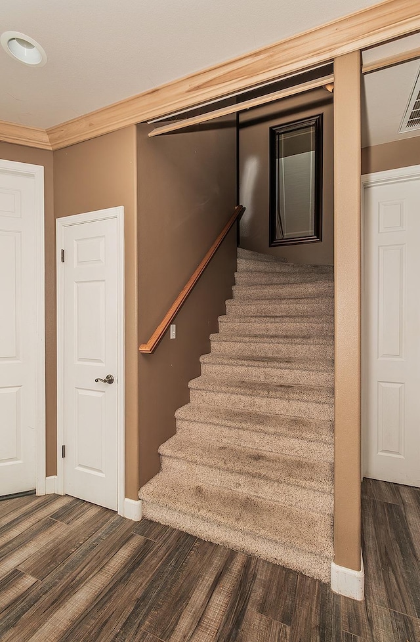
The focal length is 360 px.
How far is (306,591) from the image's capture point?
5.79 feet

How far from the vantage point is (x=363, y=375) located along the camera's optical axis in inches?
114

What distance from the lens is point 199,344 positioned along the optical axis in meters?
3.15

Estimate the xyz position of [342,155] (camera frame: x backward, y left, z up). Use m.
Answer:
(-1.72, -0.63, 0.79)

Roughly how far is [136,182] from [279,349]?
1723 mm

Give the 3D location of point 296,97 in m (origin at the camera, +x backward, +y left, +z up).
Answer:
(-4.70, -1.13, 2.91)

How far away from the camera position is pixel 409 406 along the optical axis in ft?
9.16

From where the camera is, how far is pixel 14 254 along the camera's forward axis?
2.64 metres

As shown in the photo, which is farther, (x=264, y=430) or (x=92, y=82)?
(x=264, y=430)

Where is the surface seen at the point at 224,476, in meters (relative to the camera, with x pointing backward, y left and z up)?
(-2.33, -0.09, -1.01)

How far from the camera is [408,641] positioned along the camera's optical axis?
1.50m

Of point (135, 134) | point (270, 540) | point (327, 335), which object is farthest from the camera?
point (327, 335)

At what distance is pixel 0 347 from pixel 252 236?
141 inches

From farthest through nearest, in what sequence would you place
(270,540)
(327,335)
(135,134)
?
1. (327,335)
2. (135,134)
3. (270,540)

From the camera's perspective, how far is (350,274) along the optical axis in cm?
171

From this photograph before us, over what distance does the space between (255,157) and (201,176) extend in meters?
2.30

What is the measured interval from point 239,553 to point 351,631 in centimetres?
67

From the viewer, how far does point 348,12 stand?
1573 mm

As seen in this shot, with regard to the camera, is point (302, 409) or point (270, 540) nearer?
point (270, 540)

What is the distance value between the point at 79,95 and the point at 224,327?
2160 mm

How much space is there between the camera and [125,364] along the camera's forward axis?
239cm

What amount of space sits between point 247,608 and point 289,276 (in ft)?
10.4
